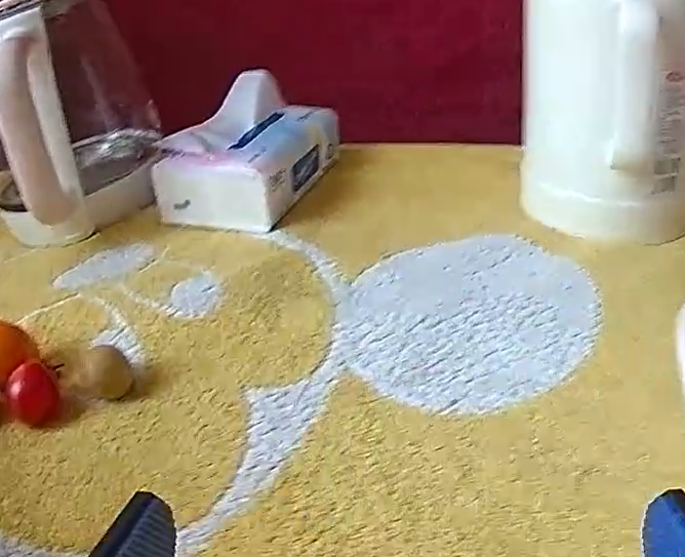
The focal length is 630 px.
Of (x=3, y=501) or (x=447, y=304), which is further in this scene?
(x=447, y=304)

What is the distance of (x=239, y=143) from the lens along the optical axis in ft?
1.408

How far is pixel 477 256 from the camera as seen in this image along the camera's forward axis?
35.5 cm

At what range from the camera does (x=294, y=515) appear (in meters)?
0.213

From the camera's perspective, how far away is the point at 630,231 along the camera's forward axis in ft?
1.178

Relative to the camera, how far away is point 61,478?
0.778ft

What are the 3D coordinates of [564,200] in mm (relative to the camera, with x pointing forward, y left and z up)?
(373, -137, 50)

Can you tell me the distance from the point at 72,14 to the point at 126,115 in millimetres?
94

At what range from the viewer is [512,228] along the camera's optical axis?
39.0 cm

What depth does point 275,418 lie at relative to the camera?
0.259m

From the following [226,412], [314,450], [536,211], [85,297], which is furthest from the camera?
[536,211]

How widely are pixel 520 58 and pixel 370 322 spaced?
2.179 feet

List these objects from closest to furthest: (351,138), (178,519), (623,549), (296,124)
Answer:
1. (623,549)
2. (178,519)
3. (296,124)
4. (351,138)

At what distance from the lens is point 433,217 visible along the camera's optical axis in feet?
1.354

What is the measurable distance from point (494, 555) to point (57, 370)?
23.3cm

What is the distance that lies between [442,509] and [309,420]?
0.238ft

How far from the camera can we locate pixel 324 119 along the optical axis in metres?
0.474

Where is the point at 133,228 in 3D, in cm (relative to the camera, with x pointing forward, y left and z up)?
(44.5, 15.3, 3.8)

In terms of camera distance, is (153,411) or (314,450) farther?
(153,411)

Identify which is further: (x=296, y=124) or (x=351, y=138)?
(x=351, y=138)

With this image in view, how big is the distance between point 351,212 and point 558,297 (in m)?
0.171

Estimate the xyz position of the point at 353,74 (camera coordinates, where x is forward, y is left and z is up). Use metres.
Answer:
(0.907, -0.012, 0.304)

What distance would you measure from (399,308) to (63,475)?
0.179 m
